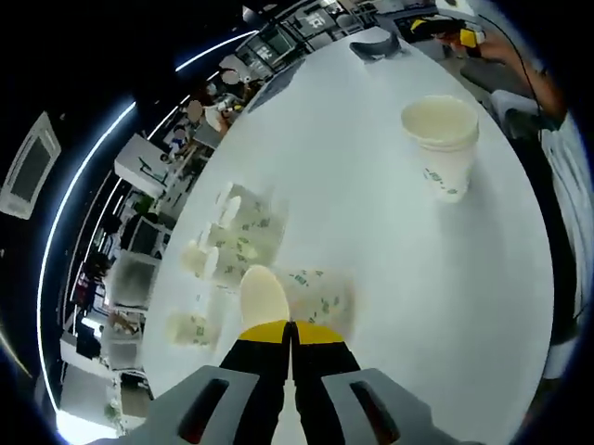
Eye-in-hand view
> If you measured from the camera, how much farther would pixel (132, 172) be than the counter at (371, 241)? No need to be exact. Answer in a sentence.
The difference in camera distance, pixel (132, 172) minus the counter at (371, 241), is 352 cm.
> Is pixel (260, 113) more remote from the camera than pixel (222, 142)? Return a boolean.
False
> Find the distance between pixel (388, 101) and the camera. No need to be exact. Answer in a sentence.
The estimated depth of pixel (388, 101) from the camera is 29 cm.
